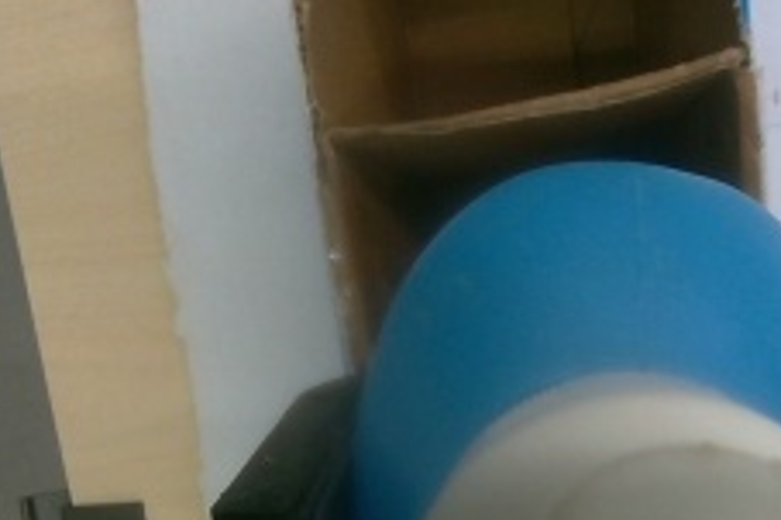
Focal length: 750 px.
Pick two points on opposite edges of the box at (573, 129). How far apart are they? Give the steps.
Real span ≈ 9.6 cm
Opposite edges: (320, 164), (750, 105)
Span in the image = √((750 - 320)² + (164 - 105)²) = 434 px
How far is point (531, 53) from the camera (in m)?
0.316
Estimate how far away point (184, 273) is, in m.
0.354
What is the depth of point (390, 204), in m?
0.221
